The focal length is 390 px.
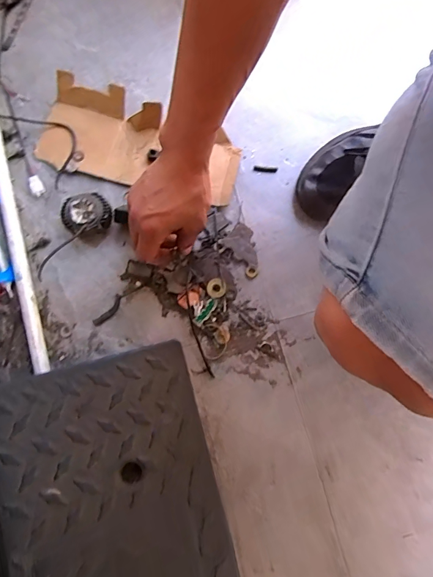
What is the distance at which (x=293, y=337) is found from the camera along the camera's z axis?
0.544m

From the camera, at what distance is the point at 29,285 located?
538mm

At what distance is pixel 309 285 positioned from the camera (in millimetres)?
562

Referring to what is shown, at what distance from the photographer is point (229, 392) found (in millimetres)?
528

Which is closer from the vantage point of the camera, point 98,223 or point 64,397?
point 64,397

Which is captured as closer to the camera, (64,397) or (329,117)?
(64,397)

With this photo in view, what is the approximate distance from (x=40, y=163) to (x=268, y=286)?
1.282 ft

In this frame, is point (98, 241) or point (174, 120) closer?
point (174, 120)

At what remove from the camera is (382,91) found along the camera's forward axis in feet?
1.915

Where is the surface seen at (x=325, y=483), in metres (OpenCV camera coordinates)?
(0.143, 0.257, 0.507)

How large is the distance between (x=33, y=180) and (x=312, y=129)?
1.416ft

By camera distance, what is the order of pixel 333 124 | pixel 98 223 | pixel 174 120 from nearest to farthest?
pixel 174 120
pixel 98 223
pixel 333 124

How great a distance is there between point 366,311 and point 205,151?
0.267 m

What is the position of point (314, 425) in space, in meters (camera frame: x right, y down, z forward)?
(0.132, 0.185, 0.519)

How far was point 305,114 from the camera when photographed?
602 millimetres

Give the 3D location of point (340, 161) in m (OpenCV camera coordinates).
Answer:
(0.173, -0.177, 0.539)

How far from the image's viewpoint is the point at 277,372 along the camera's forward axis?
53.4 centimetres

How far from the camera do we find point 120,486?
1.562ft

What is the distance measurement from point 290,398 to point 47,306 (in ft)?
1.194

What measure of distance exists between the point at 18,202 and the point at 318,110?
1.573ft

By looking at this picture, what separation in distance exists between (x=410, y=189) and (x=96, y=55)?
589 millimetres

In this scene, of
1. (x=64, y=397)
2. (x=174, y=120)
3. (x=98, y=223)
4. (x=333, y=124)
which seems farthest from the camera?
(x=333, y=124)

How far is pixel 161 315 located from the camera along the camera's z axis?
21.54 inches
